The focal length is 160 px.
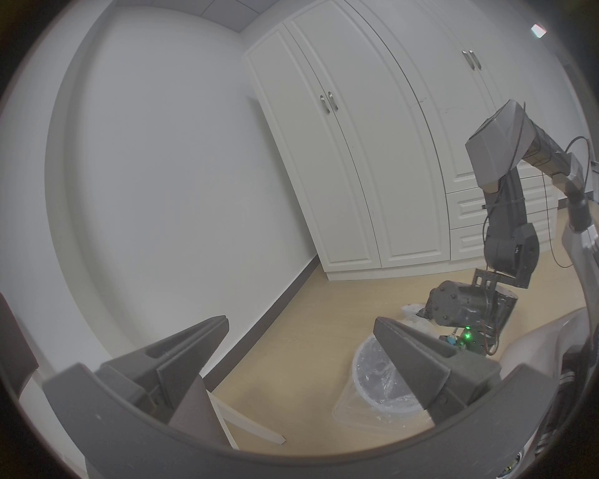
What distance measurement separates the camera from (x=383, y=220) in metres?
0.797

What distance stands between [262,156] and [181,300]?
102.3 centimetres

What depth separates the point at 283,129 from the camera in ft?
2.765

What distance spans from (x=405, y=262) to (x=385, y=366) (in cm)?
64.2

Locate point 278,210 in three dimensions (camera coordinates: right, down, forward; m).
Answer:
(-0.150, -0.216, 1.134)

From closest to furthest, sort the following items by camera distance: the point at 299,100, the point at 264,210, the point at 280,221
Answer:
the point at 299,100 < the point at 264,210 < the point at 280,221

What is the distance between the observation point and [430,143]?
0.532 metres

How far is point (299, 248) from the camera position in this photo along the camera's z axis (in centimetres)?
127.9

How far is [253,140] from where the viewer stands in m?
1.016

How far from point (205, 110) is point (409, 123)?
1100 millimetres

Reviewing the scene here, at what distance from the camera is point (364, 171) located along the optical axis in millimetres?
746

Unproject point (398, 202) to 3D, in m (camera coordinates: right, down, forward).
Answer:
(0.498, -0.190, 0.721)

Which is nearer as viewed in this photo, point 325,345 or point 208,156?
point 325,345

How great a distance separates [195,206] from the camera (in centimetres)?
66.3

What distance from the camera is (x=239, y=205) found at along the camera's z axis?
87.4cm

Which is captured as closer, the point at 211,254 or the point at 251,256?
the point at 211,254

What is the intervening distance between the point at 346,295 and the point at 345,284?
0.114 m

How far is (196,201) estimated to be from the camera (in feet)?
2.204

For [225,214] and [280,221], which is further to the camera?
[280,221]

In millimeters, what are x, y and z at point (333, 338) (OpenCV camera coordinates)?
(161, 460, 677)

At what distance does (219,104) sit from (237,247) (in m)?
0.946

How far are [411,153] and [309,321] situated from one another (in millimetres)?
1005

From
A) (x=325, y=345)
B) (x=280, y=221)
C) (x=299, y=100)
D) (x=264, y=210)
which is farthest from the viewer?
(x=280, y=221)
